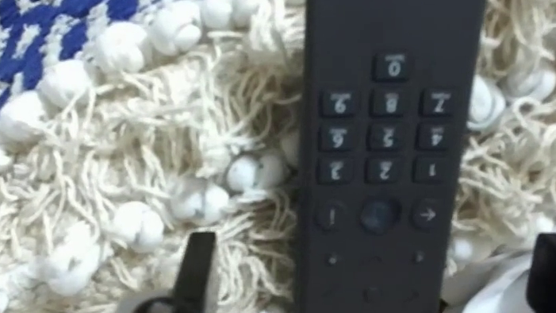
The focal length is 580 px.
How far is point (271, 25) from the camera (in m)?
0.17
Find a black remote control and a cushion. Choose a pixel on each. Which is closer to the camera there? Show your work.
Black remote control: at (392, 13), depth ~ 14.4 cm
Cushion: at (85, 179), depth ~ 18.0 cm
Depths: 14.4 < 18.0
Answer: black remote control
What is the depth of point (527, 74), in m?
0.17
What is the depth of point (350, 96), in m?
0.15
